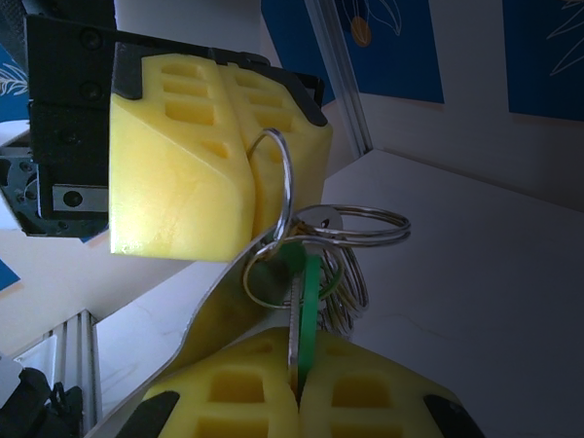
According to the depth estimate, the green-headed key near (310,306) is 6.9 cm from the camera.
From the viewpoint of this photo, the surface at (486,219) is 58.7 cm away.
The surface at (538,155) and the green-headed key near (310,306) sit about 61.9 cm from each other.
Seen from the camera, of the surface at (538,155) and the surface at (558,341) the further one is the surface at (538,155).
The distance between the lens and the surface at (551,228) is 52.7 cm.
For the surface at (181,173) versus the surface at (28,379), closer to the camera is the surface at (181,173).
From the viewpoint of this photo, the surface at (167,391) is 6.4 cm away.
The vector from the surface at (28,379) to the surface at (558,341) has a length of 61.5 cm.
